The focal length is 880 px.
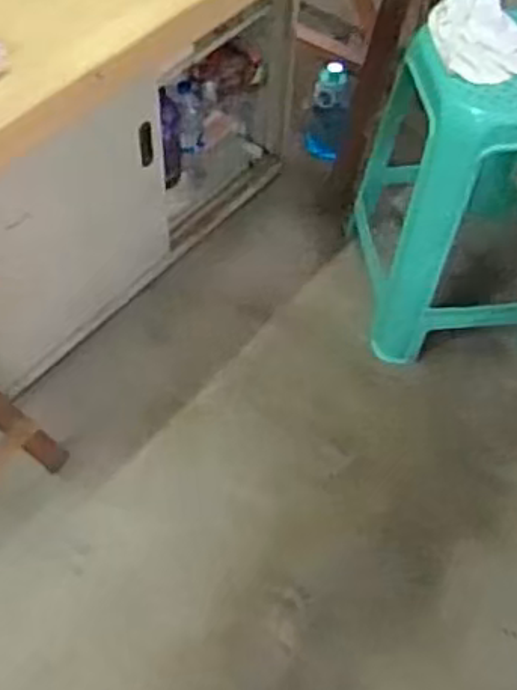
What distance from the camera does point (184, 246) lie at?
188.9 centimetres

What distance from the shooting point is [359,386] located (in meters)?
1.714

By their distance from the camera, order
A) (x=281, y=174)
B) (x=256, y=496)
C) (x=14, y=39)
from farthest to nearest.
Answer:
(x=281, y=174) → (x=256, y=496) → (x=14, y=39)

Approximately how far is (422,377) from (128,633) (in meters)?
0.722

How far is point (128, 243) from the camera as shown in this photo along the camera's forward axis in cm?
173.3

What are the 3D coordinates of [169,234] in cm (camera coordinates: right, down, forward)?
(-19.0, -23.7, 185.7)

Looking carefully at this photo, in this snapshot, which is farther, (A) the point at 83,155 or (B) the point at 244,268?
(B) the point at 244,268

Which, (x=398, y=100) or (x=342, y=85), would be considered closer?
(x=398, y=100)

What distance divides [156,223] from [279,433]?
49.7 cm

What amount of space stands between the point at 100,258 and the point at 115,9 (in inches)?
25.90

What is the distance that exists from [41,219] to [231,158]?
2.025 feet

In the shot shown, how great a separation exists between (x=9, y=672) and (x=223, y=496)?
45.3 centimetres

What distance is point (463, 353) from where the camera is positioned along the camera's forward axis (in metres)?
1.748

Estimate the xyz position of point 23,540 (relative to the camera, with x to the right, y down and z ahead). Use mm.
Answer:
(-403, 332, 1531)

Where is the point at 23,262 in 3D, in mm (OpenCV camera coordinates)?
(-403, -142, 1497)

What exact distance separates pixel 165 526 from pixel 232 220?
70.4cm

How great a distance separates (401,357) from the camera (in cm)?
178.1

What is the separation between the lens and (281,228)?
1970 mm

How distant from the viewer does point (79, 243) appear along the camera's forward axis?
63.83 inches

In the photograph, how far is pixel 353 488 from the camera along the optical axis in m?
1.631

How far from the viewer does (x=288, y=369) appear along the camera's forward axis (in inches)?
68.18

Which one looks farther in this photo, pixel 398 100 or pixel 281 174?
pixel 281 174

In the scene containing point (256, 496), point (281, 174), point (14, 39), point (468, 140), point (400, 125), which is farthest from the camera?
point (281, 174)
